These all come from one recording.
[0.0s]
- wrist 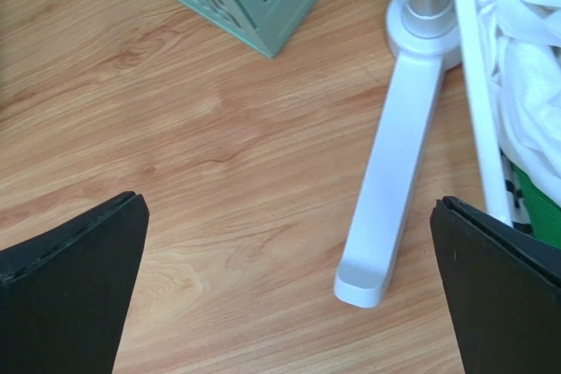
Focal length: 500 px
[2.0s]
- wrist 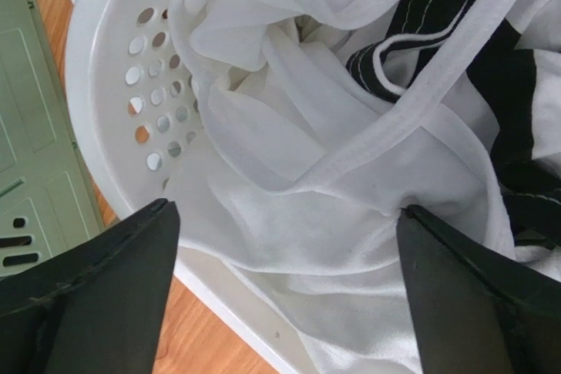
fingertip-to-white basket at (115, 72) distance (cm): 7.9
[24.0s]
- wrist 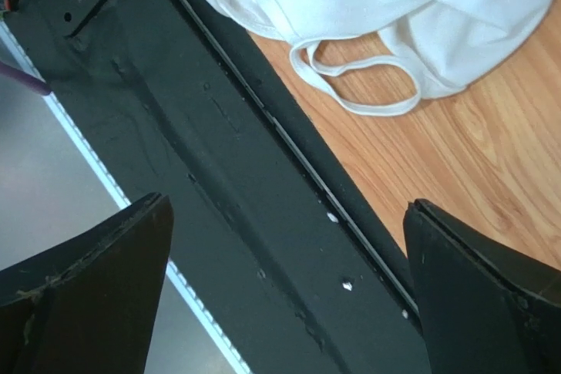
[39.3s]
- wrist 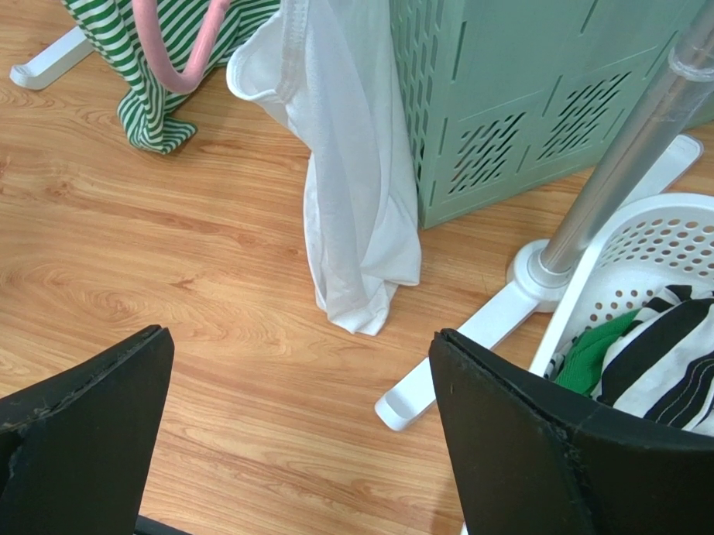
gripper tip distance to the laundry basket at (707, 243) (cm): 38.4
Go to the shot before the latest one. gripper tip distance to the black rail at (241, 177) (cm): 17.4
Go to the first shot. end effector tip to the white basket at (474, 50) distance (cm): 14.9
